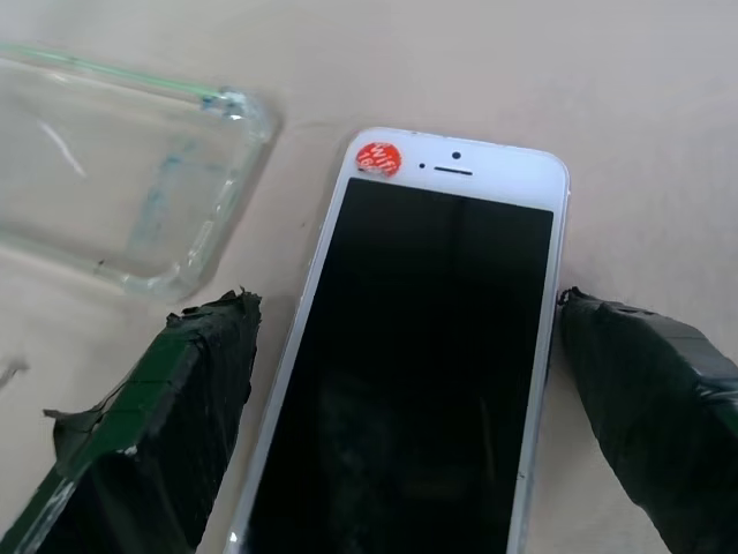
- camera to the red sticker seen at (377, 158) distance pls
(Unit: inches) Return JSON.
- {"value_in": 4.6}
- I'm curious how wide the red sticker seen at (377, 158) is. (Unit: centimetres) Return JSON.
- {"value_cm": 1.1}
